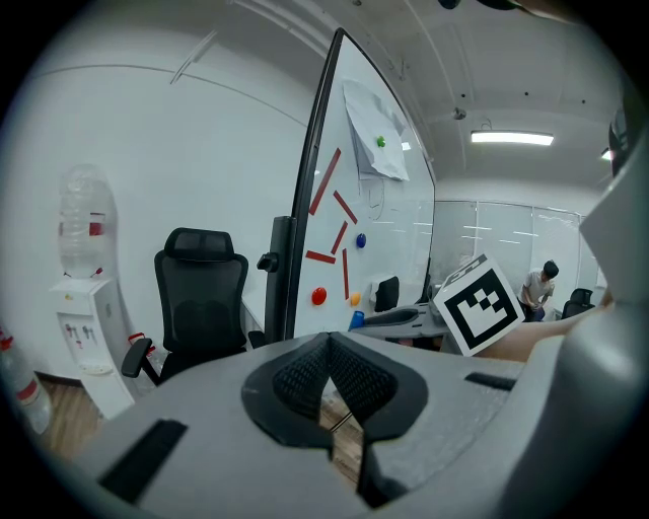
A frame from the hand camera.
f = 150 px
As far as I can tell, point (459,265) is 2292 mm from the camera.
Looking at point (282,266) and point (392,248), what sits nearer the lens is point (282,266).
For point (432,217) versus point (236,180), the deeper object is point (432,217).
The distance from the camera to point (459,200) is 2264 mm.
The z-distance from the camera to point (284,189) is 1073 mm.
